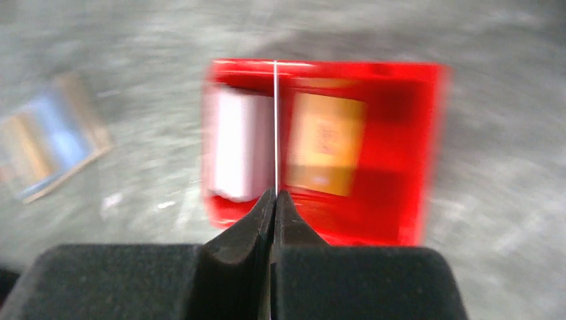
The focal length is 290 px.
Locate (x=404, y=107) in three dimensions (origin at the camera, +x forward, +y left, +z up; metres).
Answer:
(0.230, -0.092, 0.041)

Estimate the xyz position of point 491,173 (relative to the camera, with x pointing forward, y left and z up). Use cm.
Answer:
(22.6, -16.0, -1.2)

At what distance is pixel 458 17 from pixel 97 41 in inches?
13.98

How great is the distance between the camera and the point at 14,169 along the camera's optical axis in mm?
390

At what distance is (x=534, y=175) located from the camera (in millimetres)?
218

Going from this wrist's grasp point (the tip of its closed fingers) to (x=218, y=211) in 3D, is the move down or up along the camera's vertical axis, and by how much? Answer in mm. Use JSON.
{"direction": "down", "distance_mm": 23}

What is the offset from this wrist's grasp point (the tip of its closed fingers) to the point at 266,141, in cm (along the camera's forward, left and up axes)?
(9.2, 1.2, 3.3)

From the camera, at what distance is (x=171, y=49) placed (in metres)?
0.291

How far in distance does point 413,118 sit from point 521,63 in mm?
83

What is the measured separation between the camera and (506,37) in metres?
0.210

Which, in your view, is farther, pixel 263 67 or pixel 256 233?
pixel 263 67

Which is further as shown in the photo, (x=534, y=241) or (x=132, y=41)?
(x=132, y=41)

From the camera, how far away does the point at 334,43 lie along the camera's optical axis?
245mm

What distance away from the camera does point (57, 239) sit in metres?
0.388

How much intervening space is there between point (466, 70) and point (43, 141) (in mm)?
473

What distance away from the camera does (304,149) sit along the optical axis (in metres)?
0.253

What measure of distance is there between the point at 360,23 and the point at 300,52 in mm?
54

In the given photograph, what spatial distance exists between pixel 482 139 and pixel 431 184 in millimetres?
52

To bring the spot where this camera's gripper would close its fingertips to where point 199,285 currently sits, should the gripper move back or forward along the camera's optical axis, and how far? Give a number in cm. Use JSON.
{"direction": "back", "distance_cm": 11.5}

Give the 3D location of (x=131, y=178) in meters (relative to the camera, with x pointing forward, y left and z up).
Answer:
(0.333, 0.182, -0.023)

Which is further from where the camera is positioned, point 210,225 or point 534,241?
point 210,225

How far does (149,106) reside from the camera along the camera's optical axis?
1.017 feet

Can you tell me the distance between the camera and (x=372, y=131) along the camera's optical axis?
240 millimetres

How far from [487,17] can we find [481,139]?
9.0cm

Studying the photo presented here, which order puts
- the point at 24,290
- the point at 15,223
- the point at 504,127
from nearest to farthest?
1. the point at 24,290
2. the point at 504,127
3. the point at 15,223

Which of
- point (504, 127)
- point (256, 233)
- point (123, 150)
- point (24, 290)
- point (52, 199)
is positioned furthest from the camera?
point (52, 199)

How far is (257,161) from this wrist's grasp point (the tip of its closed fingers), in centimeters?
9.0
